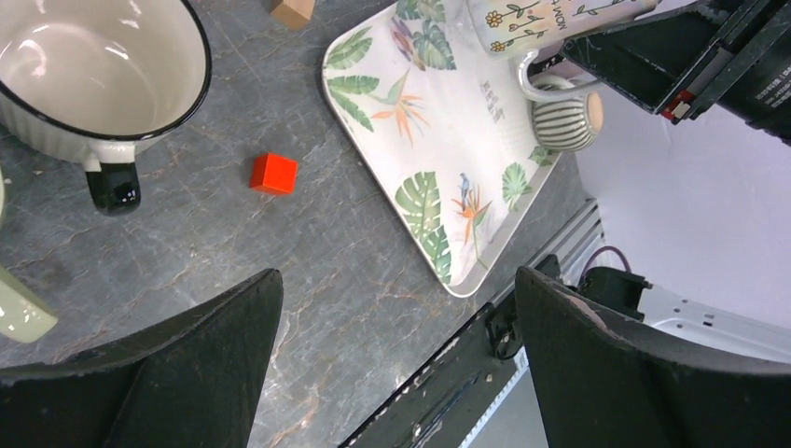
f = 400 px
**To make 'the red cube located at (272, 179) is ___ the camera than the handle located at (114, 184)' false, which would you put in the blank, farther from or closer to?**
Closer to.

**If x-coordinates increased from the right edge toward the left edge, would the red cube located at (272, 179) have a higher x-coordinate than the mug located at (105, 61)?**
No.

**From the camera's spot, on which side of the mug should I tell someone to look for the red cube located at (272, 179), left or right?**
Right.

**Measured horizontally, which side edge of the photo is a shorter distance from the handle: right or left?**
Left.

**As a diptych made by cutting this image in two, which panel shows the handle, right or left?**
Left.

